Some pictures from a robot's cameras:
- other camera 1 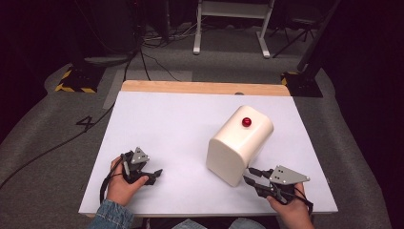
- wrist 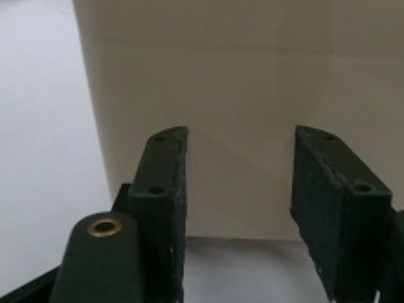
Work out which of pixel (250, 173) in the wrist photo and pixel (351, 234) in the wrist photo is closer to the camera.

pixel (351, 234) in the wrist photo

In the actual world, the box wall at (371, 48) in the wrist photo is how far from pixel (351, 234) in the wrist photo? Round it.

4 cm

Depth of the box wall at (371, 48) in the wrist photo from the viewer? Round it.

9 cm

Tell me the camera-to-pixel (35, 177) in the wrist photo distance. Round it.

20 cm

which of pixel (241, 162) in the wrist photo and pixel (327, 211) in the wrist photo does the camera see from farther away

pixel (241, 162) in the wrist photo

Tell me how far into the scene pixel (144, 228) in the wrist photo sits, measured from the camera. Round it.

7 cm

